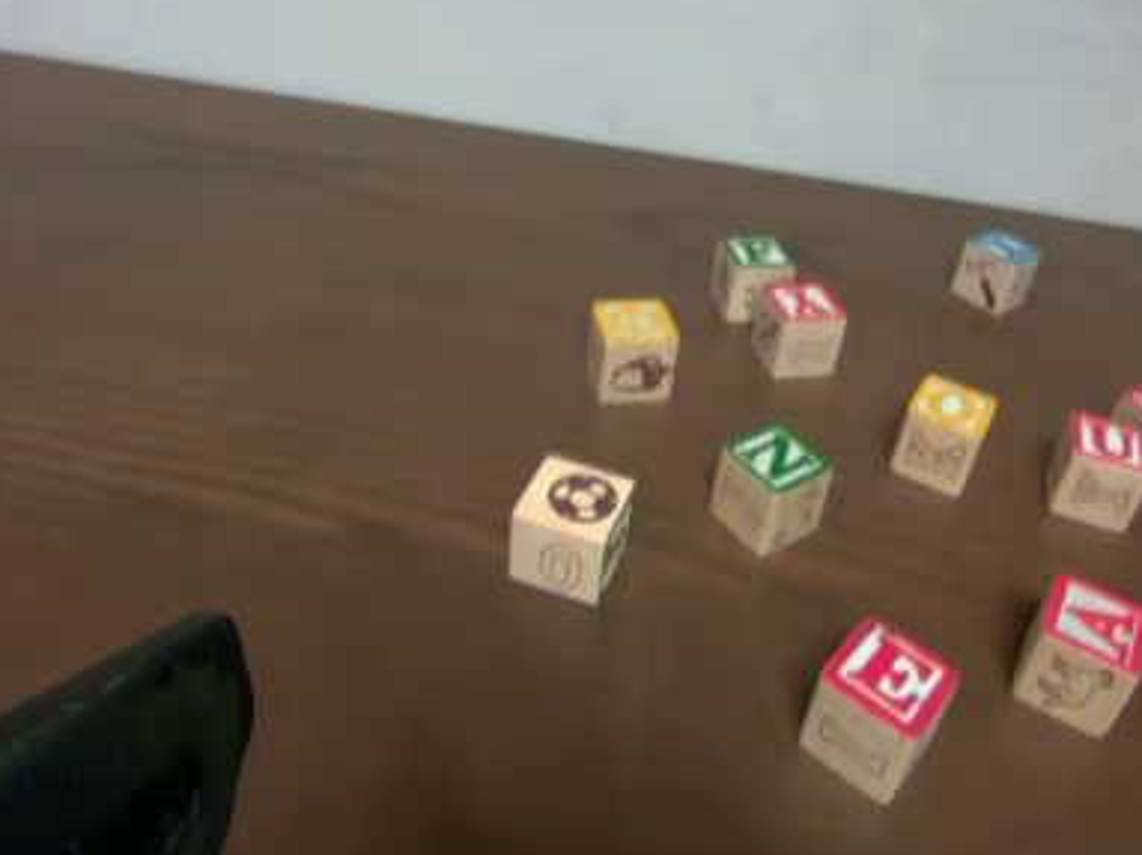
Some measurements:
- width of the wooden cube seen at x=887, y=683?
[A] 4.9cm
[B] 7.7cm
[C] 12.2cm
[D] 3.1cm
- [D]
